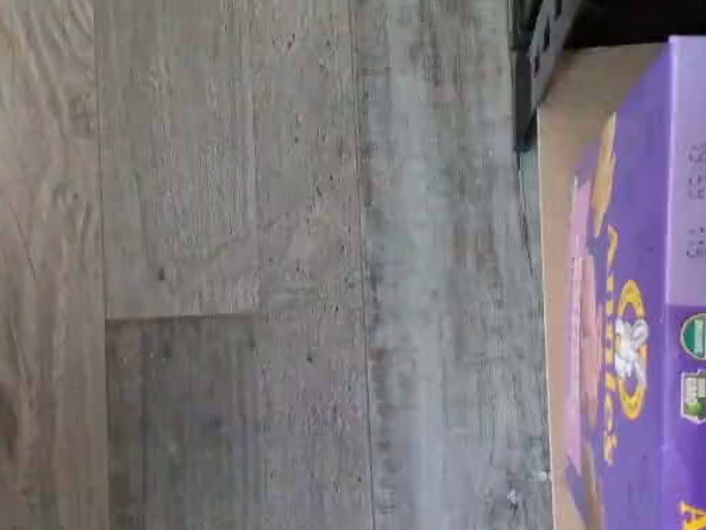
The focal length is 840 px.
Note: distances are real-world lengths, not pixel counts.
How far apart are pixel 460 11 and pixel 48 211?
254 mm

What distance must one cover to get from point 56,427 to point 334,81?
244mm

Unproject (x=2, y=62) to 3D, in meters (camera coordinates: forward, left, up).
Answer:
(0.490, 0.197, 0.114)

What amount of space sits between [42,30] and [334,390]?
26.1 cm

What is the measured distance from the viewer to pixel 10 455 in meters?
0.48

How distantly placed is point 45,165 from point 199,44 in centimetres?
10.9

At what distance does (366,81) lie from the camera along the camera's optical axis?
0.47 metres

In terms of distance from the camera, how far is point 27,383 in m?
0.48

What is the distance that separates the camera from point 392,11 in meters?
0.47

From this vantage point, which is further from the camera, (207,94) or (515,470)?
(207,94)

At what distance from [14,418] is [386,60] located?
284mm

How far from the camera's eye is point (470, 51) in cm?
46.1

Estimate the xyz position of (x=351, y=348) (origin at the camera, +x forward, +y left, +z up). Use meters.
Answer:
(0.458, 0.001, -0.046)

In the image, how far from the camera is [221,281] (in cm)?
46.8

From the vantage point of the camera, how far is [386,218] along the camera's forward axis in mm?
460

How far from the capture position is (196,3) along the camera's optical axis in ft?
1.58

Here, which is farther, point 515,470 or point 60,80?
point 60,80

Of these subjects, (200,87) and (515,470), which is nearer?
(515,470)

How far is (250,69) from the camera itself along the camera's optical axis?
1.555ft

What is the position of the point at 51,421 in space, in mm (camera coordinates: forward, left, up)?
(475, 166, -86)

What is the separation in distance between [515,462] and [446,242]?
123 mm
